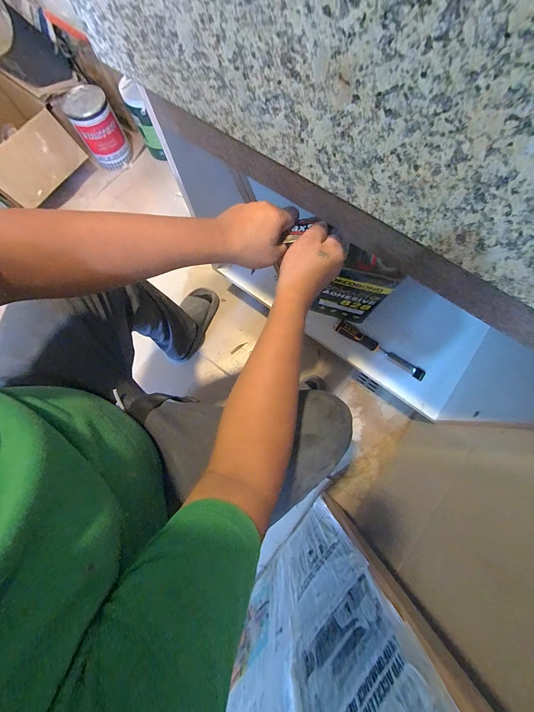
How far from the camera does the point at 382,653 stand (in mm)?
266

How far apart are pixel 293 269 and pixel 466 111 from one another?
0.627 feet

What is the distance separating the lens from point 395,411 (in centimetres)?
85.1

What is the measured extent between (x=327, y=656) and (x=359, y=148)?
555mm

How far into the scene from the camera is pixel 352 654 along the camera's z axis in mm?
296

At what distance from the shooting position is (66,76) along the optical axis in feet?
3.339

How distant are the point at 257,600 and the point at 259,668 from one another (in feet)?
0.659

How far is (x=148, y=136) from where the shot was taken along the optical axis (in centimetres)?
107.6

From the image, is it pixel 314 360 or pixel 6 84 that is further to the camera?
pixel 6 84

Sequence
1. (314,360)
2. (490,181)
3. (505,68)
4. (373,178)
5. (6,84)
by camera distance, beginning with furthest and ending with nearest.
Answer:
1. (6,84)
2. (314,360)
3. (373,178)
4. (490,181)
5. (505,68)

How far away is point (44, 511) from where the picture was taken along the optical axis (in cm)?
17.6

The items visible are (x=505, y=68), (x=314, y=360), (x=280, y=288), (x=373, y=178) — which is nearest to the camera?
(x=505, y=68)

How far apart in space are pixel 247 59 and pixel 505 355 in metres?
0.743

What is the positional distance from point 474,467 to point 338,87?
710 millimetres

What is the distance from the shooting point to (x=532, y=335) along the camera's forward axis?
29.8 centimetres

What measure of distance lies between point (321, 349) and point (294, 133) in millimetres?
680

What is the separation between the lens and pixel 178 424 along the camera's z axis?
0.375 m

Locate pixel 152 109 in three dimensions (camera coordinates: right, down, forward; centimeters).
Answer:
(-17.6, -37.8, 39.5)

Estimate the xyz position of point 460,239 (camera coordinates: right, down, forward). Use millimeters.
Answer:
(170, -102, 226)

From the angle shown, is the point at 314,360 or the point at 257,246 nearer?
the point at 257,246

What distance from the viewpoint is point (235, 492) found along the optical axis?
254 mm

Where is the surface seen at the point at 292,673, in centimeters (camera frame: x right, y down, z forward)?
(3.4, 43.3, 35.1)

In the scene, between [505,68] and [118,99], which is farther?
[118,99]
